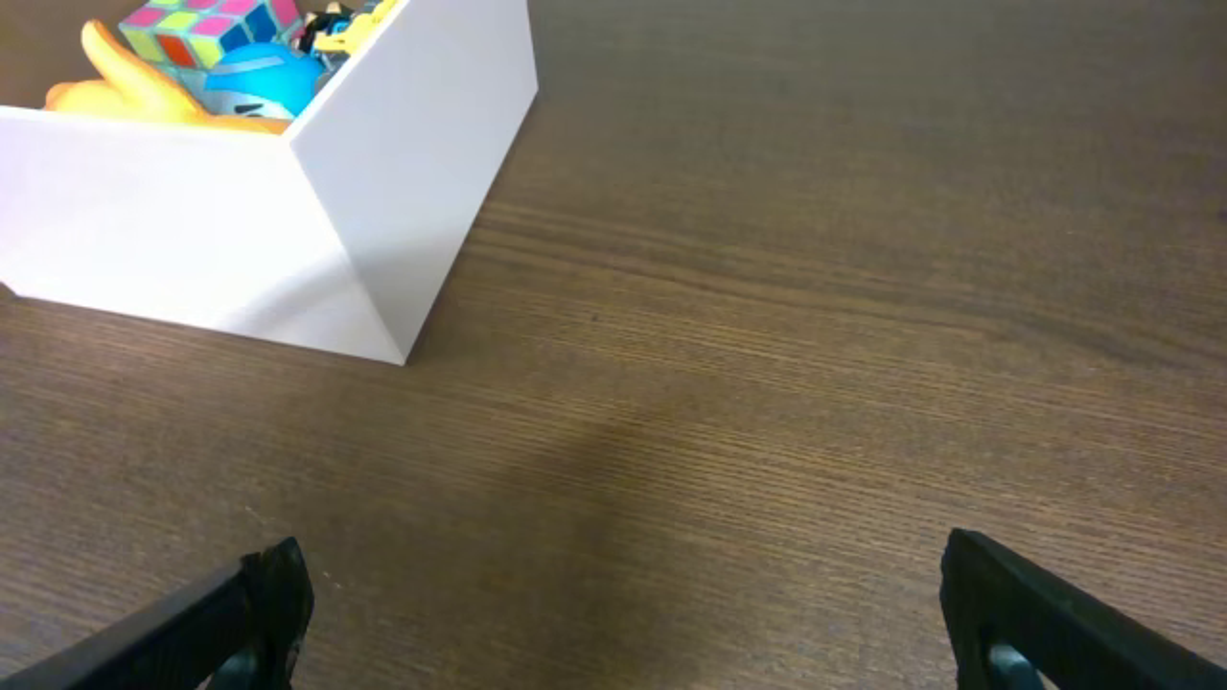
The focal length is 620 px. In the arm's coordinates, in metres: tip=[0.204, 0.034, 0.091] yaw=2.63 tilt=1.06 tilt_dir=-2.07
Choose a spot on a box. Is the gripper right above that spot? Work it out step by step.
Box: at (261, 236)
Where the gripper would land: (617, 676)
Gap right in the image ≈ -0.112 m
Gap up in the image ≈ 0.115 m
Image right, in the arm's axes = (cos(yaw), sin(yaw)) = (cos(2.63), sin(2.63)) = (-0.872, 0.490)
Image up, in the arm's axes = (-sin(yaw), cos(yaw)) = (-0.490, -0.872)
Move = gap right · image right + gap up · image up = -0.112 · (-0.872, 0.490) + 0.115 · (-0.490, -0.872) = (0.041, -0.155) m
New position = tip + move = (0.204, 0.034) + (0.041, -0.155) = (0.245, -0.121) m
Length of the move = √(0.041² + (-0.155)²) = 0.160 m
Lined up (within 0.02 m)? 0.160 ≥ 0.02, so no
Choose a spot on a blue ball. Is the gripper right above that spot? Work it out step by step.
Blue ball: at (261, 77)
Where the gripper would land: (617, 676)
Gap right in the image ≈ -0.153 m
Gap up in the image ≈ 0.221 m
Image right, in the arm's axes = (cos(yaw), sin(yaw)) = (cos(2.63), sin(2.63)) = (-0.872, 0.490)
Image up, in the arm's axes = (-sin(yaw), cos(yaw)) = (-0.490, -0.872)
Move = gap right · image right + gap up · image up = -0.153 · (-0.872, 0.490) + 0.221 · (-0.490, -0.872) = (0.025, -0.268) m
New position = tip + move = (0.204, 0.034) + (0.025, -0.268) = (0.229, -0.234) m
Length of the move = √(0.025² + (-0.268)²) = 0.269 m
Lined up (within 0.02 m)? 0.269 ≥ 0.02, so no
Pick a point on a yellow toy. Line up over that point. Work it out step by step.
Yellow toy: at (138, 94)
Where the gripper would land: (617, 676)
Gap right in the image ≈ -0.181 m
Gap up in the image ≈ 0.185 m
Image right, in the arm's axes = (cos(yaw), sin(yaw)) = (cos(2.63), sin(2.63)) = (-0.872, 0.490)
Image up, in the arm's axes = (-sin(yaw), cos(yaw)) = (-0.490, -0.872)
Move = gap right · image right + gap up · image up = -0.181 · (-0.872, 0.490) + 0.185 · (-0.490, -0.872) = (0.067, -0.250) m
New position = tip + move = (0.204, 0.034) + (0.067, -0.250) = (0.271, -0.216) m
Length of the move = √(0.067² + (-0.250)²) = 0.259 m
Lined up already (within 0.02 m)? 0.259 ≥ 0.02, so no
